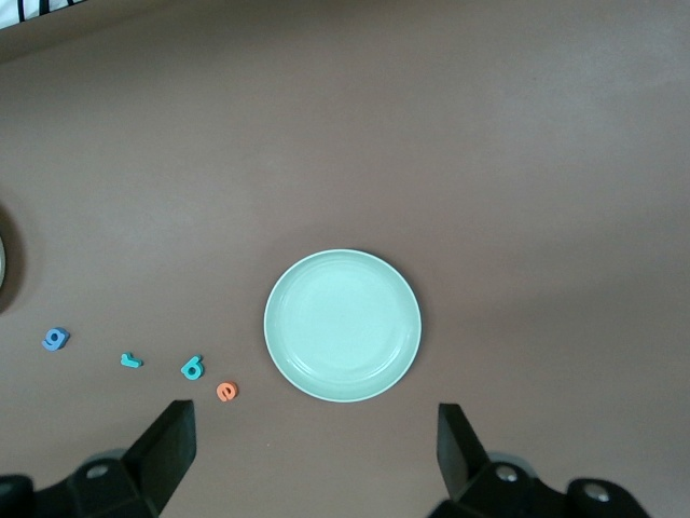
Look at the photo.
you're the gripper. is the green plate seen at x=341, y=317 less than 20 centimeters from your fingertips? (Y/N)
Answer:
N.
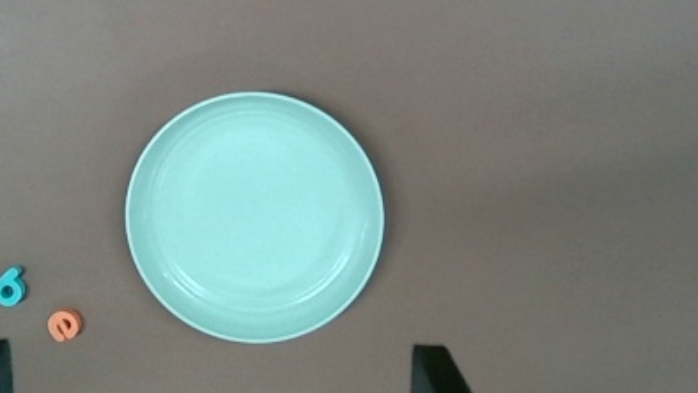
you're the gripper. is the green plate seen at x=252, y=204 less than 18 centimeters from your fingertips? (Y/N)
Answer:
N.
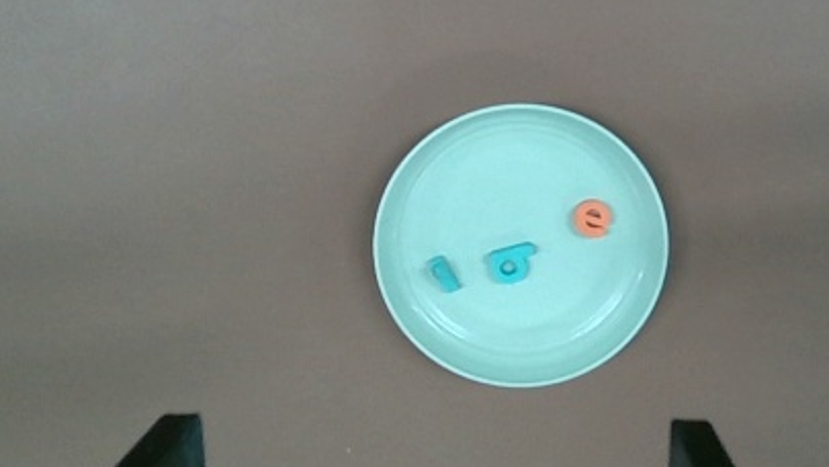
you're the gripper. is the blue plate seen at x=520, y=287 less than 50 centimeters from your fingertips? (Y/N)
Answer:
Y.
